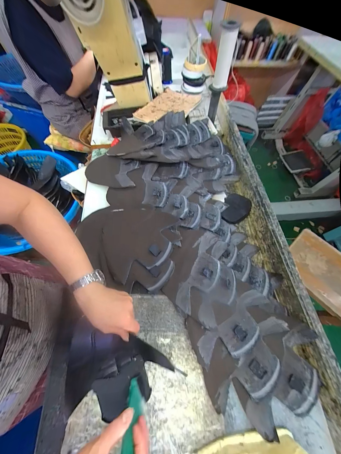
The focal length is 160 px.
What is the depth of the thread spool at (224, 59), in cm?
48.2
